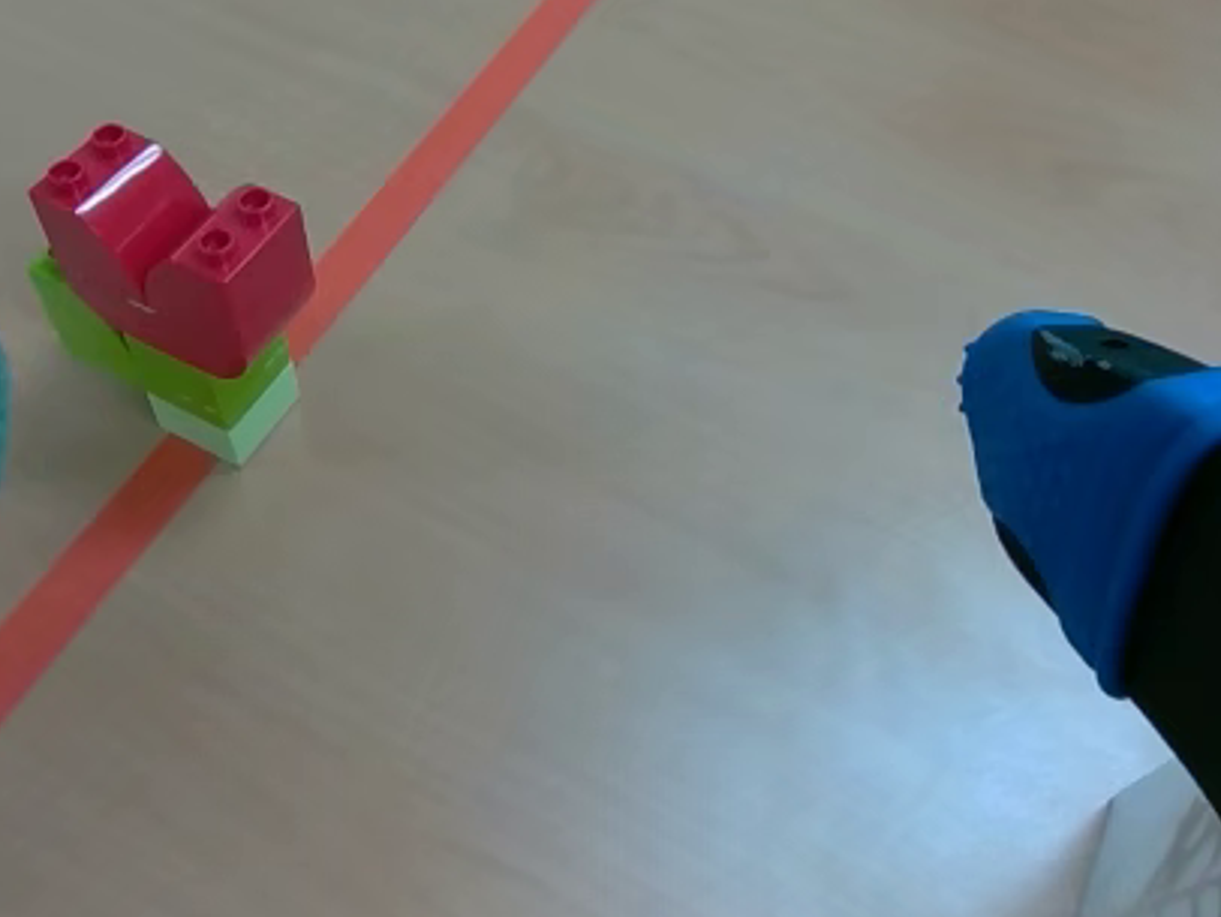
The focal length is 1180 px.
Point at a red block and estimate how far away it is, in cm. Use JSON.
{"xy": [187, 278], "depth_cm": 29.1}
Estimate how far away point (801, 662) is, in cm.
33.7
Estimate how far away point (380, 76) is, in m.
0.480
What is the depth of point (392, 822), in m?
0.303
